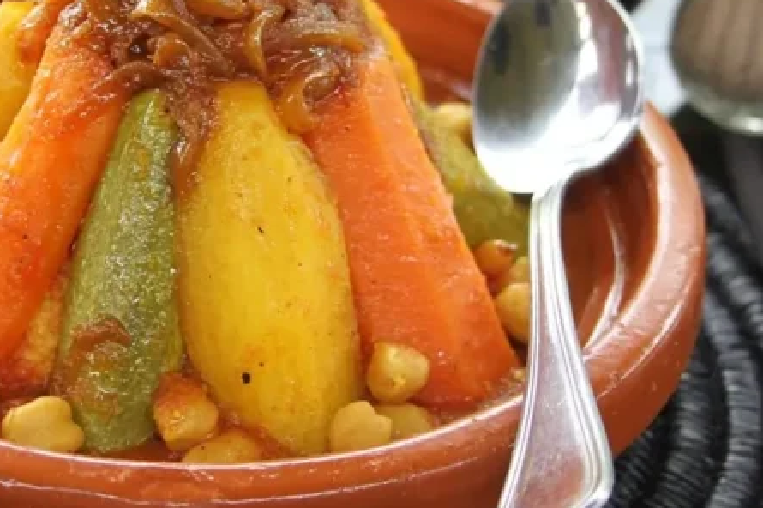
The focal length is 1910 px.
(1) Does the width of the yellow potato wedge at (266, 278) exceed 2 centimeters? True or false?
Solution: true
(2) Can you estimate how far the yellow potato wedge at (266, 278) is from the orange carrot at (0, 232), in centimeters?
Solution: 6.4
